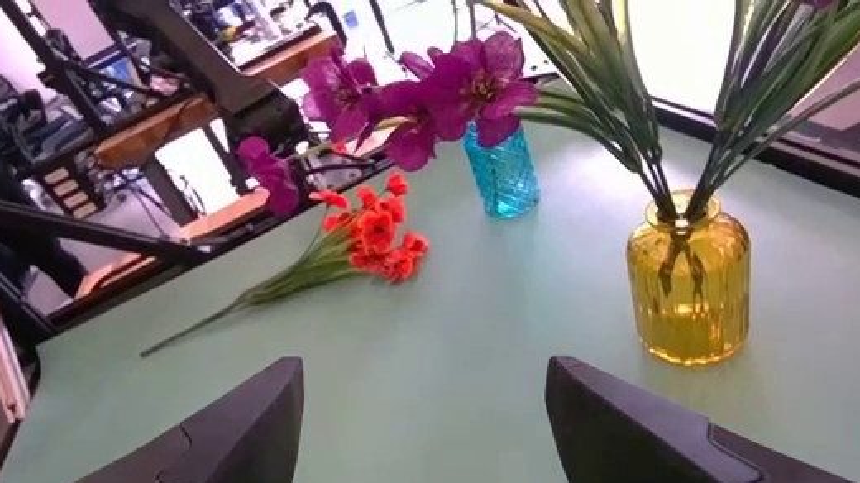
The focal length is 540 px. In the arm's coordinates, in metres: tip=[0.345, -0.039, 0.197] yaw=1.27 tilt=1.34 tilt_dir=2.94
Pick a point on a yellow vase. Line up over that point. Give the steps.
Yellow vase: at (685, 257)
Spot straight below the gripper: below the picture
Error right in the picture ≈ 0.107 m
Error up in the picture ≈ 0.161 m
Picture right, in the arm's axes = (cos(yaw), sin(yaw)) = (cos(1.27), sin(1.27)) = (0.296, 0.955)
Picture up, in the arm's axes = (-sin(yaw), cos(yaw)) = (-0.955, 0.296)
Move = error right × picture right + error up × picture up = 0.107 × (0.296, 0.955) + 0.161 × (-0.955, 0.296) = (-0.122, 0.150) m
Target = tip + move = (0.345, -0.039) + (-0.122, 0.150) = (0.223, 0.111) m
Length of the move = √((-0.122)² + 0.150²) = 0.193 m
Lined up to begin with (within 0.02 m)? 0.193 ≥ 0.02, so no
